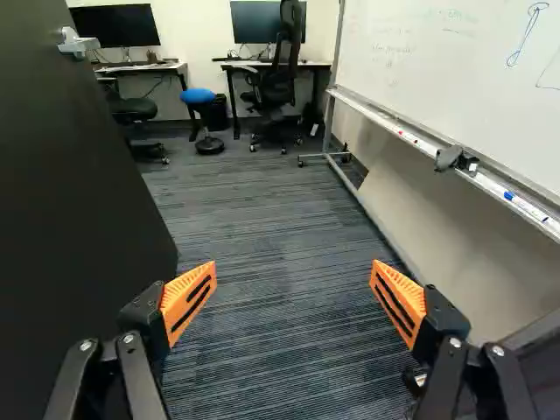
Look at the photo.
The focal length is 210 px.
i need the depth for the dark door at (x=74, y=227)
It's about 44.0 centimeters away.

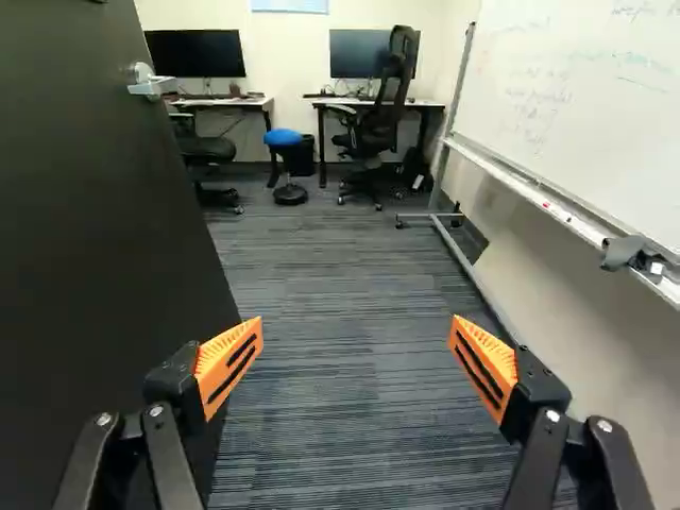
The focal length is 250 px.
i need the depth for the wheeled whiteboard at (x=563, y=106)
It's about 83.5 centimeters away.

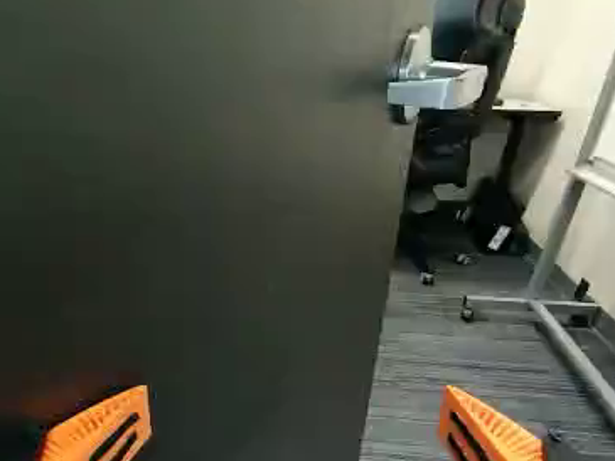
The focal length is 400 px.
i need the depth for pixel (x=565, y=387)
It's about 141.1 centimeters away.

